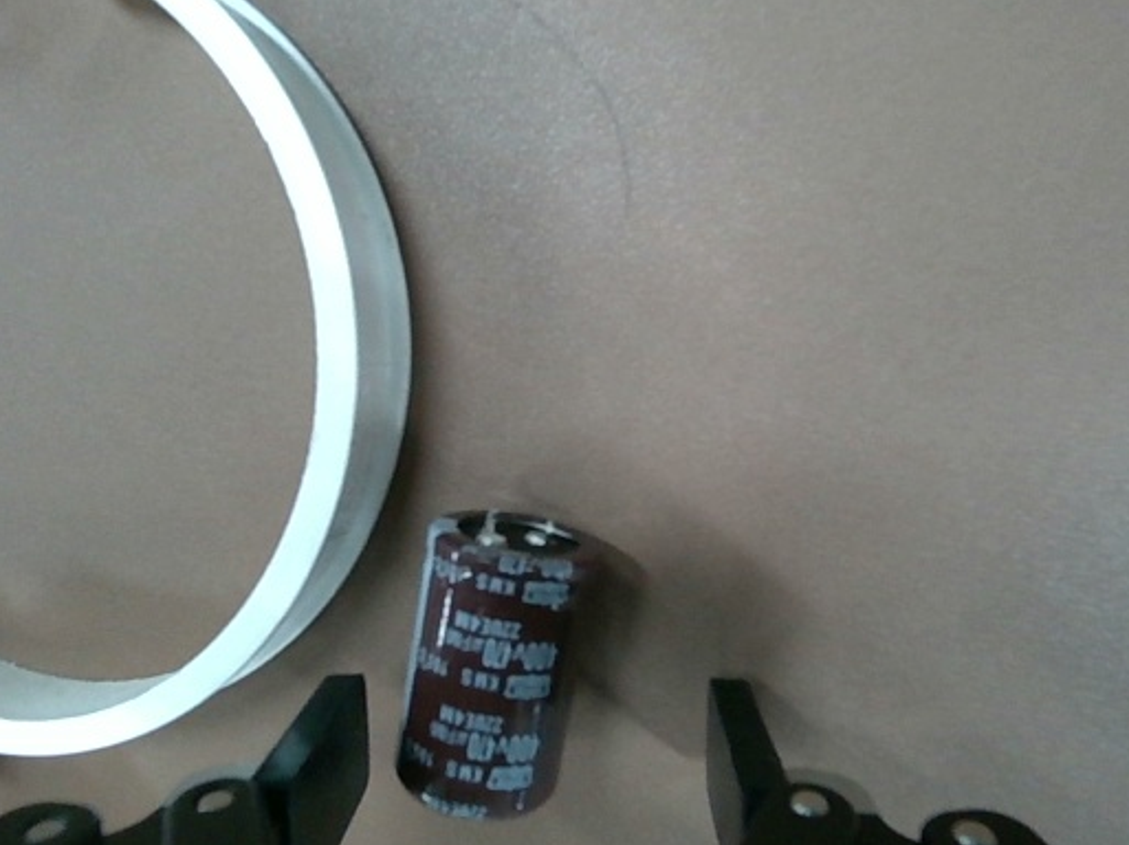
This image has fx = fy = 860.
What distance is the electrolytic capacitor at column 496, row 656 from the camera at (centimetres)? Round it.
Roughly 13 cm.
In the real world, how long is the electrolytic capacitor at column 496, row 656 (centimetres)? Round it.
Looks like 5 cm.
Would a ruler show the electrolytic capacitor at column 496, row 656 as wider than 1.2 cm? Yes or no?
Yes.
